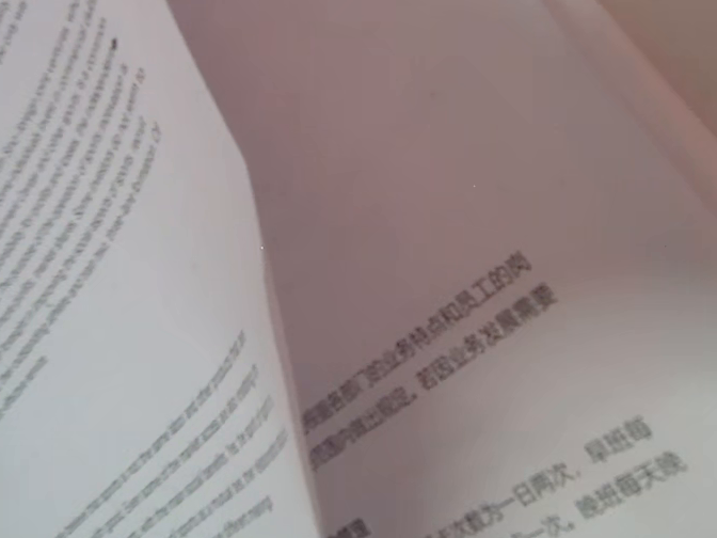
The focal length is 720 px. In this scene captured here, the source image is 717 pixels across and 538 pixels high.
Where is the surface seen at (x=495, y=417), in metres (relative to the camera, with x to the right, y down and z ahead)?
(0.025, 0.026, 0.143)

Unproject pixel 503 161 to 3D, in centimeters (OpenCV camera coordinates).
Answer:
(2.5, -1.9, 12.9)

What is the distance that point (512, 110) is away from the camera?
126 millimetres

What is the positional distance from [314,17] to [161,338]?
0.252 feet

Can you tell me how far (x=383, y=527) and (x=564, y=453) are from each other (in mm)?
44

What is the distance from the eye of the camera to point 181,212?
15.6 centimetres

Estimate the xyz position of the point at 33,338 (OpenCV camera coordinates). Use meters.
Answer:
(-0.085, 0.016, 0.186)

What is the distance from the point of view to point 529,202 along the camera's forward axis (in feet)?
0.423

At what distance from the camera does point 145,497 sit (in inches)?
7.10

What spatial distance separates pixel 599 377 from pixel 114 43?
11.8 centimetres

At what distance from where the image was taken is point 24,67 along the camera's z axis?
0.551 ft

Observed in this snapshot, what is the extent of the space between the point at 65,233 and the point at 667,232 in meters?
0.133

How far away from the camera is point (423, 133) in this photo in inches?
5.26

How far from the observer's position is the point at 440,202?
0.136m

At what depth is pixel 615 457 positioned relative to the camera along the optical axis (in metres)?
0.134

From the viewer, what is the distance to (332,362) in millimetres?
155

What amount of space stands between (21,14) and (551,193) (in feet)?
0.424
